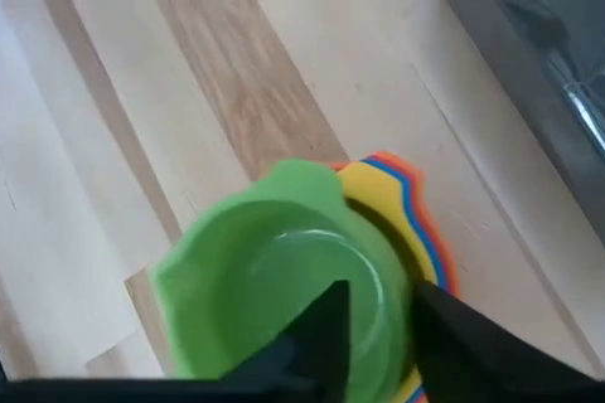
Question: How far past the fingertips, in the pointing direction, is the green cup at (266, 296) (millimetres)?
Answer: 16 mm

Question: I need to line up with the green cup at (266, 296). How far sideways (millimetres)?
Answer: 35 mm left

